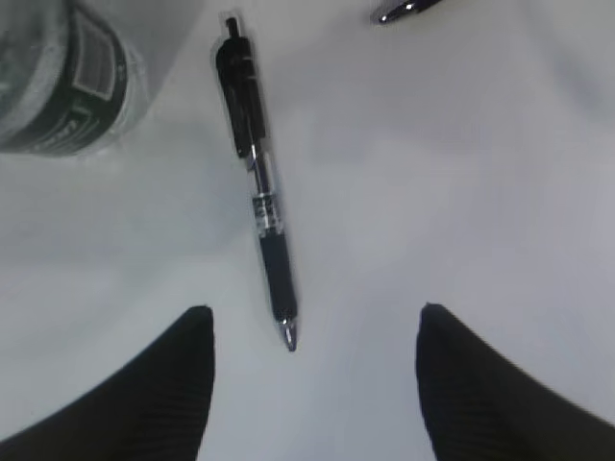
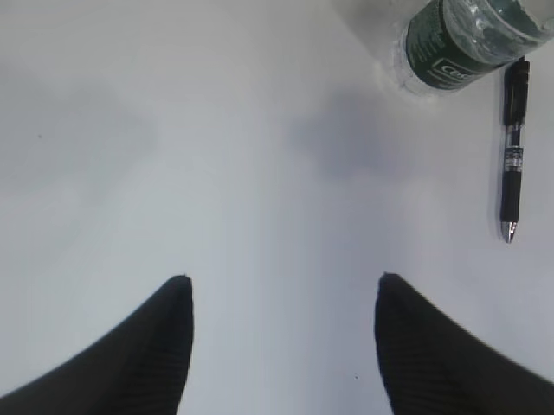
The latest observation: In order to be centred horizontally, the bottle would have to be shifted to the left.
